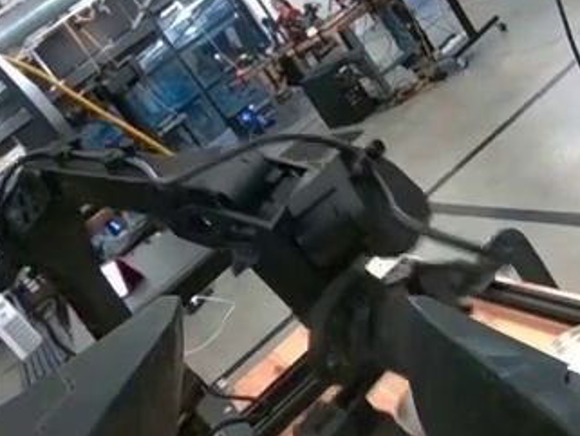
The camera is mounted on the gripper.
1. From where this photo was taken, how far away is pixel (259, 161)?
0.43 m
2. I'd like the distance from the camera to pixel (196, 38).
5.21 m
3. Which has the larger distance to the camera, pixel (228, 109) or pixel (304, 375)?
Pixel (228, 109)
